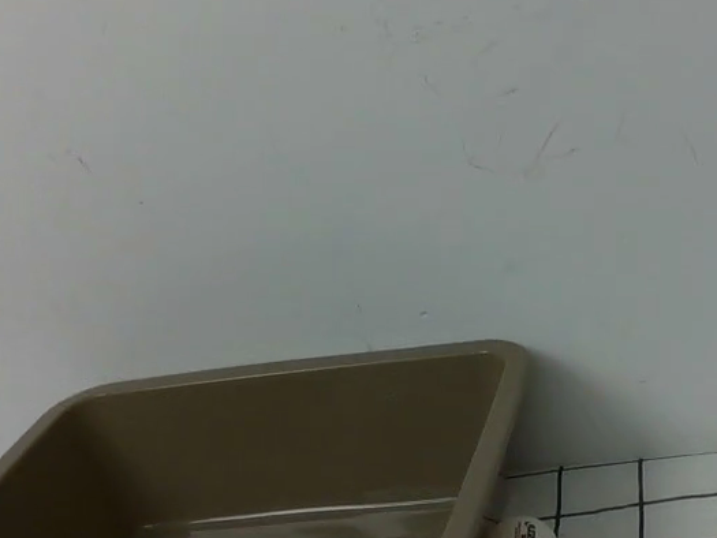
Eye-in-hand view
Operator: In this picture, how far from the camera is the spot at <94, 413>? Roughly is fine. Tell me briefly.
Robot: The camera is separated from the spot at <94, 413> by 78 centimetres.
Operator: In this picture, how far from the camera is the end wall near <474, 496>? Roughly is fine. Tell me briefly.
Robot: The camera is separated from the end wall near <474, 496> by 57 centimetres.
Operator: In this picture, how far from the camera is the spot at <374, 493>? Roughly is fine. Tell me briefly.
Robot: The camera is separated from the spot at <374, 493> by 75 centimetres.
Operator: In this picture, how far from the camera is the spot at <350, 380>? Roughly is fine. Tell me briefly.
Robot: The camera is separated from the spot at <350, 380> by 72 centimetres.
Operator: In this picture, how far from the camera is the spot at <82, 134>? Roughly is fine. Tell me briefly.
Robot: The camera is separated from the spot at <82, 134> by 71 centimetres.
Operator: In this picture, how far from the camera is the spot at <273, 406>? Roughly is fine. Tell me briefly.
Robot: The camera is separated from the spot at <273, 406> by 75 centimetres.
